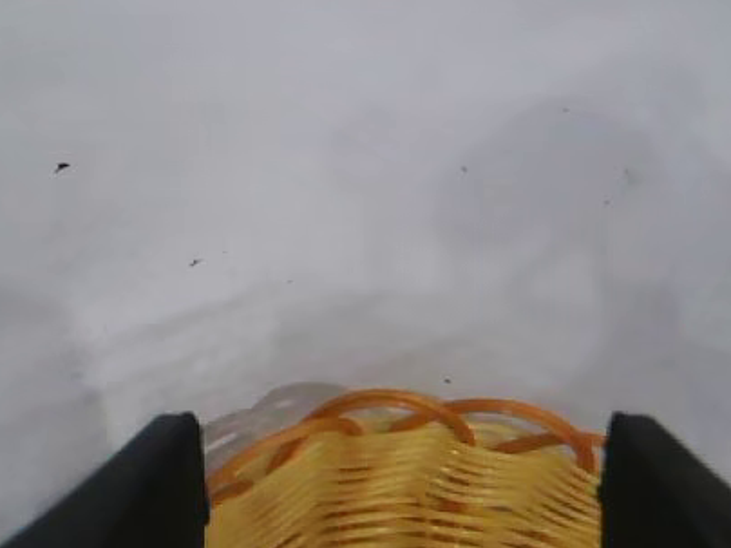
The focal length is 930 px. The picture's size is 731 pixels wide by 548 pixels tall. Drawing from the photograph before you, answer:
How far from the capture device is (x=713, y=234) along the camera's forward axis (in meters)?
0.291

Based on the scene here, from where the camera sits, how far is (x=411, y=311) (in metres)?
0.263

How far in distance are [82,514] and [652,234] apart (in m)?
0.226

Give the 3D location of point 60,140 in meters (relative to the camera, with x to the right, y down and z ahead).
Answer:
(-0.078, -0.034, 0.243)

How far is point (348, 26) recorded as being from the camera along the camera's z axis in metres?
0.274

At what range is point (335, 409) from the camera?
247 mm

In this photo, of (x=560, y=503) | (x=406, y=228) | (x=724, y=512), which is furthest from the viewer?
(x=406, y=228)

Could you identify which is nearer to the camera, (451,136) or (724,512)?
(724,512)

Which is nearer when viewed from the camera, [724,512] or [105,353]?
[724,512]

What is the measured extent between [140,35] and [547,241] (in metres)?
0.129

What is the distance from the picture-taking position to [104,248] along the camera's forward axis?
9.51 inches

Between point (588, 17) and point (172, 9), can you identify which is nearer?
point (172, 9)

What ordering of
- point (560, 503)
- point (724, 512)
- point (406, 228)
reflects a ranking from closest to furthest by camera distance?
point (724, 512) < point (560, 503) < point (406, 228)

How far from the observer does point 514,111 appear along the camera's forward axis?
0.283 meters

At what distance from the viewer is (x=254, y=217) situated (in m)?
0.255

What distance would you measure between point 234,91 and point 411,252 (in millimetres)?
67

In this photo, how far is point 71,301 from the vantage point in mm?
237

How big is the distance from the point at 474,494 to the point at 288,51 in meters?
0.133

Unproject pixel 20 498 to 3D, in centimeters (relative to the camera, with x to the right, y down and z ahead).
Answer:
(-8.1, 5.3, 22.6)

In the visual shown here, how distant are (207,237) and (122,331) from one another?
3.3 centimetres

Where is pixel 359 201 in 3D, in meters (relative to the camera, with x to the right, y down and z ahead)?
(-0.002, -0.021, 0.265)

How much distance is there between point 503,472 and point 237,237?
93mm

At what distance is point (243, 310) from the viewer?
25.0 centimetres
